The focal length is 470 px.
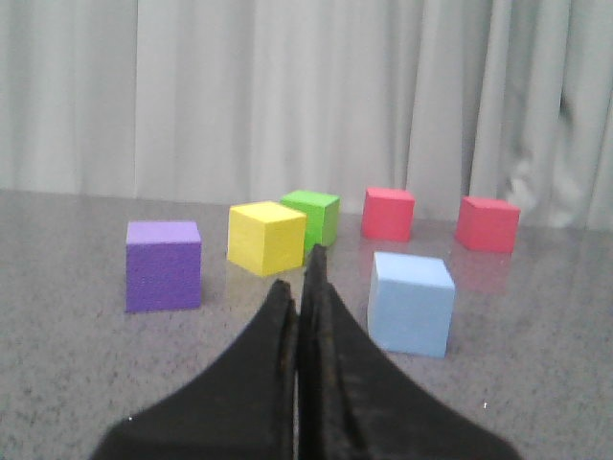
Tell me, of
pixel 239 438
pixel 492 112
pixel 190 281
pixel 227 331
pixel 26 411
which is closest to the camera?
pixel 239 438

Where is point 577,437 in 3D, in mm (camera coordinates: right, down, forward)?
(166, 141, 291)

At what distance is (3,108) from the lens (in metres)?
0.727

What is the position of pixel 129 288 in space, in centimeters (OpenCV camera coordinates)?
(-14.6, 6.6, 38.9)

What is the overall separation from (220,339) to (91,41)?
1.808 feet

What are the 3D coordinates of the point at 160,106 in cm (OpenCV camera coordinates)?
(-22.8, -15.8, 73.3)

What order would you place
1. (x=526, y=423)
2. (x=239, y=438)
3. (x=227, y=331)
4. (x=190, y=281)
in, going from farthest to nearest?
(x=190, y=281)
(x=227, y=331)
(x=526, y=423)
(x=239, y=438)

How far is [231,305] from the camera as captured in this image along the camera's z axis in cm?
42.6

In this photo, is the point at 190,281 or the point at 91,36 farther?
the point at 91,36

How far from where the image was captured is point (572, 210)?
819 millimetres

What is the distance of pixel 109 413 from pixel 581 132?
0.805m

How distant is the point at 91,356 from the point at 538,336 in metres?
0.365

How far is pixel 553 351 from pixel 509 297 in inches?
4.13

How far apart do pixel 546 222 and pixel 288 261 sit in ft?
1.768

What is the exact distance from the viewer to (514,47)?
29.90 inches

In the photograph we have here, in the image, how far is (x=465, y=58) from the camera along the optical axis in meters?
0.750

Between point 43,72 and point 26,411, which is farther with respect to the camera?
point 43,72

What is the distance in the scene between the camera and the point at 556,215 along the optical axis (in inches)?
32.53

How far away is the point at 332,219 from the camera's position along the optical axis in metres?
0.606

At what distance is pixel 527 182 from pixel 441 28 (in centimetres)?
29.8

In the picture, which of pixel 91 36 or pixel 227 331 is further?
pixel 91 36

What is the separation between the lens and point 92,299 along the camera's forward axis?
0.414m

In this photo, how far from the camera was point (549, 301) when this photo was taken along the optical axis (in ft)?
1.628
